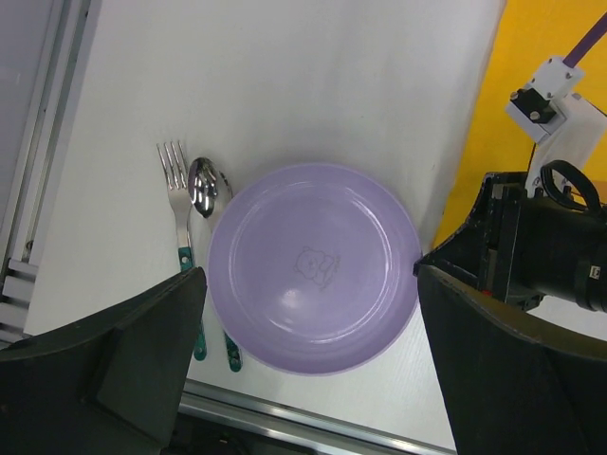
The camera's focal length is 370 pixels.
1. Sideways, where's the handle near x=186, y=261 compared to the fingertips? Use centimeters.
Left 12.1 cm.
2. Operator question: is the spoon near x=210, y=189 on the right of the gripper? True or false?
False.
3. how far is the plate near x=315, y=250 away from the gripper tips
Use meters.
0.219 m.
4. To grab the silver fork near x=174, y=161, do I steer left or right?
Left.
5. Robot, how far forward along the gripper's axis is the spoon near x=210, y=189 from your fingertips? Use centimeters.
17.5 cm.
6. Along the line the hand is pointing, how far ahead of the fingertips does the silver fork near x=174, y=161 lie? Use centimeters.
19.9 cm.
